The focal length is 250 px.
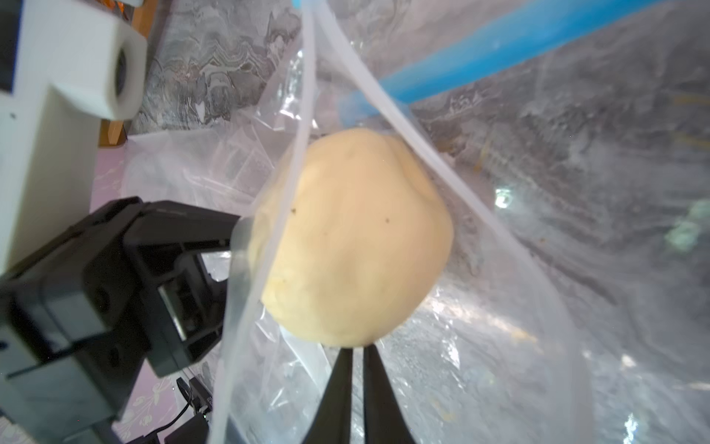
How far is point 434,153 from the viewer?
4.26 inches

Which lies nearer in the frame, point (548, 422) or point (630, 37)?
point (630, 37)

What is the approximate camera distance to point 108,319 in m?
0.078

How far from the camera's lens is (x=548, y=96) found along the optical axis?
83mm

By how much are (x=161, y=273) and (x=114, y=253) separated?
0.017 meters

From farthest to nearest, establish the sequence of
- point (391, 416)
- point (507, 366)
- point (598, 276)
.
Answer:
point (507, 366) > point (598, 276) > point (391, 416)

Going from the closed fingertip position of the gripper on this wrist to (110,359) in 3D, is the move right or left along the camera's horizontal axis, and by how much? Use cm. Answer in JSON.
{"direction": "left", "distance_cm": 8.5}

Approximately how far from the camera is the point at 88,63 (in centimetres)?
8.1

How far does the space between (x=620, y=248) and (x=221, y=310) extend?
16.5 cm

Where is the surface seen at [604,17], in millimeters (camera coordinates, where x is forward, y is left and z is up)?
(72, -72, 54)

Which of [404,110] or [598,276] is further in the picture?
[404,110]

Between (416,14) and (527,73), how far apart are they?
0.050 m

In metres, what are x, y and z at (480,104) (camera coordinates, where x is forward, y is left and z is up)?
(0.095, -0.048, 0.040)

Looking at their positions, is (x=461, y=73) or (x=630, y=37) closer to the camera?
(x=630, y=37)

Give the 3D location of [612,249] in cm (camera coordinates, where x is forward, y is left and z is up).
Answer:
(8.0, -8.3, -1.0)

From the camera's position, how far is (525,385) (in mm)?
104

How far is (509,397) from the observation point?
0.359ft

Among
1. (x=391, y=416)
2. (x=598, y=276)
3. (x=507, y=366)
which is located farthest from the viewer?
(x=507, y=366)

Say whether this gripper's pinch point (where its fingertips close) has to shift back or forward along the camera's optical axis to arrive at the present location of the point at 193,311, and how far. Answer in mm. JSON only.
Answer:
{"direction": "forward", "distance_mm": 21}

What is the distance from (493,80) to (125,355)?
0.166m

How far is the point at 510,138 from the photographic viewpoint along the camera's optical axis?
9.1cm

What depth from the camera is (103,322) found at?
76 millimetres

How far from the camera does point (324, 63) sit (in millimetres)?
138

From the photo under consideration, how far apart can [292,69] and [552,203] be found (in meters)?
0.151

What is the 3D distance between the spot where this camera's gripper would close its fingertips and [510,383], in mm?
70

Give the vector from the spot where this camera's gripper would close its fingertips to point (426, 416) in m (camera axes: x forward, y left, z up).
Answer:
(0.045, -0.040, -0.053)

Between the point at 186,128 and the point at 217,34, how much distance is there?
0.115 metres
